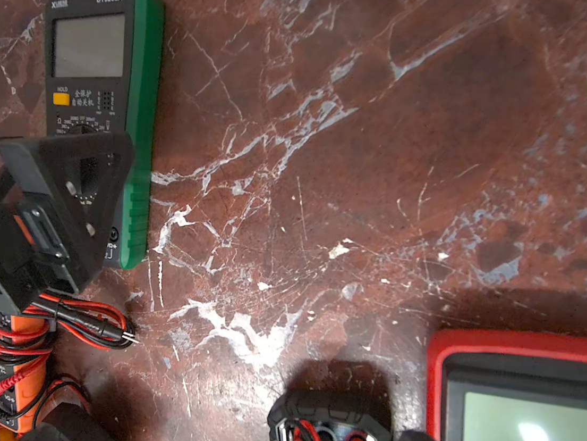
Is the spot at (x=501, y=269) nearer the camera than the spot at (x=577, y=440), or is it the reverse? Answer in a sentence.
I'd say the spot at (x=577, y=440).

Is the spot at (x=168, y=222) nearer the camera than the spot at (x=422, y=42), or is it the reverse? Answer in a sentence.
I'd say the spot at (x=422, y=42).

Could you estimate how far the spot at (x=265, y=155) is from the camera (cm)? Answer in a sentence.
The depth is 22.1 cm.

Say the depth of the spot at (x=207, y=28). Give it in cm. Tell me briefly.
22.3 cm from the camera.

